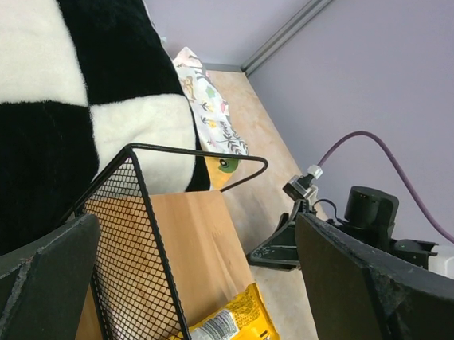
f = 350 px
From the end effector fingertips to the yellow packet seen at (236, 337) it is 14.7 centimeters.
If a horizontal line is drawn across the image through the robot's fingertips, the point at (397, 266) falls below it.
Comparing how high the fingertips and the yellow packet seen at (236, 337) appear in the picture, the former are higher.
